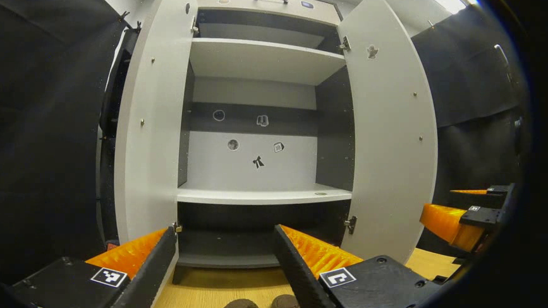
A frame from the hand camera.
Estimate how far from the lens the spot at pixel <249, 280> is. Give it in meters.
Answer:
0.486 m
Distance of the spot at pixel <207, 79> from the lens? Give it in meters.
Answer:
0.688 m
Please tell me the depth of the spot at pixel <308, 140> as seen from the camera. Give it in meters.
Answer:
0.786 m
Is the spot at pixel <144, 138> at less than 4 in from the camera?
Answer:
no
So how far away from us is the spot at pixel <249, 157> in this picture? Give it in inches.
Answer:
28.9 in
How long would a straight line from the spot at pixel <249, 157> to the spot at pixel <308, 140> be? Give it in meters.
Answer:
0.242 m
